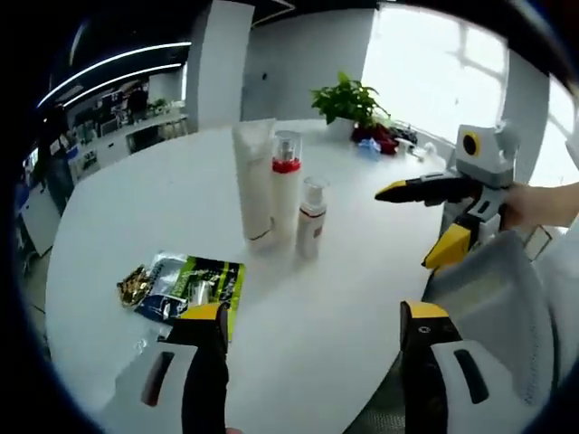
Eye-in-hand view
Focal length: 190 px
how much behind the spot at <150, 291> is the spot at <190, 133>
Use cm. No need to be exact. Just the number. 199
how far the white tube at pixel <255, 186> from the green sachets at pixel <203, 284>
Use cm. No need to be exact. Just the number. 13
How far apart are the spot at <219, 81> and the spot at <150, 291> in real space, point to point? Use cm. No need to be exact. Just the number. 274
nearer the camera? the white tube at pixel <255, 186> or the spot at <373, 278> white tube at pixel <255, 186>
I'd like the distance from the camera to the green sachets at pixel <203, 284>. Use cm. No need to be exact. Just the number. 20
Please report the distance between the lens and the spot at <317, 87>. Use cm. No need to be exact. Just the number. 210
Of the spot at <450, 165> and the spot at <219, 81>, which has the smaller depth? spot at <450, 165>
Find the depth of the spot at <250, 64>. Use cm. No need to be exact. Just the number. 235
